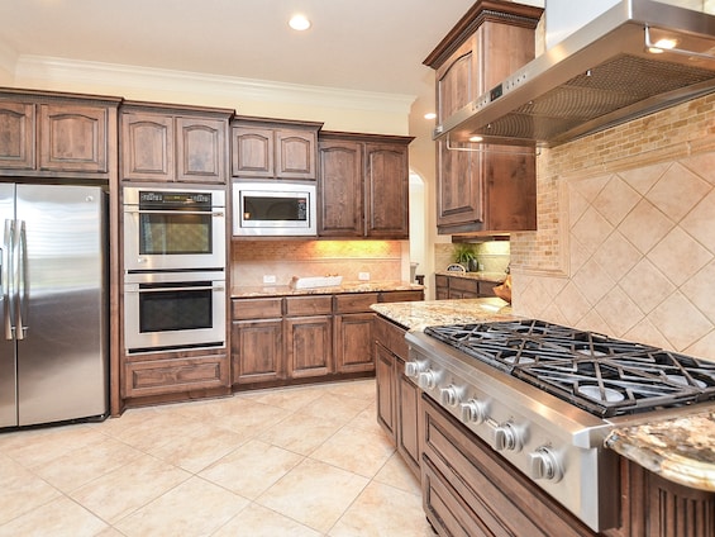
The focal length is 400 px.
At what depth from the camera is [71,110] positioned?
3.04m

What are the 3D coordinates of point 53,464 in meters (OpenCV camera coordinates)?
(-1.84, 1.18, 2.43)

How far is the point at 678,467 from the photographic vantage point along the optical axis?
25.7 inches

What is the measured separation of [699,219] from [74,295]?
362cm

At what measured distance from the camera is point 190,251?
3.32 meters

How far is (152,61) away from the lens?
3.55m

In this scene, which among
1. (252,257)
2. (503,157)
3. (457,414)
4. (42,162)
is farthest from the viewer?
(252,257)

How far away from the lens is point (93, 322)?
3.00 m

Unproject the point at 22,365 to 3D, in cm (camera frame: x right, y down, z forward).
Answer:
(-238, 69, 285)

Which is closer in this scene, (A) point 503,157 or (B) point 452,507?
(B) point 452,507

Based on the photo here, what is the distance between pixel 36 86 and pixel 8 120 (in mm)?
830

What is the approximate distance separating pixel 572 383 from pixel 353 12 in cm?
287

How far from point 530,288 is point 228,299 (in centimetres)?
244

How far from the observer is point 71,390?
2.96 meters

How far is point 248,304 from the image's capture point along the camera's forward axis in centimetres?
351

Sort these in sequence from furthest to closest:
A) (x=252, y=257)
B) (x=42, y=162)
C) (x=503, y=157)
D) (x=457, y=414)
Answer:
(x=252, y=257) > (x=42, y=162) > (x=503, y=157) > (x=457, y=414)

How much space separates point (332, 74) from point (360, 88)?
17.4 inches

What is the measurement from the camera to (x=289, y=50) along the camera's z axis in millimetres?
3368

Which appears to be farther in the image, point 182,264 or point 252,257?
point 252,257

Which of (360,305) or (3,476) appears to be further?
(360,305)

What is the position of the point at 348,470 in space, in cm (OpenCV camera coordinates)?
(-5, 117, 230)

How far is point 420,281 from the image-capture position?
271 inches

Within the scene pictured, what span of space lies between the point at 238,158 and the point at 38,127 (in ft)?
4.71
